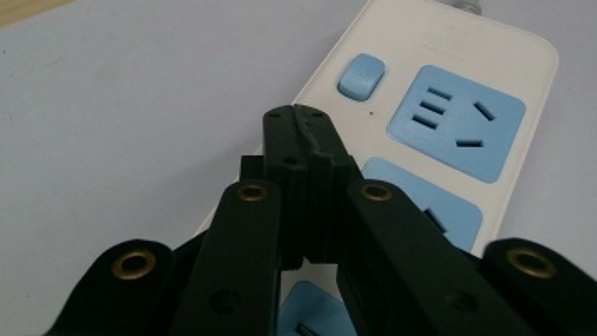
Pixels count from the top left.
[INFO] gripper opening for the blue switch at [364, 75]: 1.2 cm
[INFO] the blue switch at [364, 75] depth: 12.2 cm
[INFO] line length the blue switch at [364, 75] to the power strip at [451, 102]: 2.9 cm
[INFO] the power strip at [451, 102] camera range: 11.6 cm
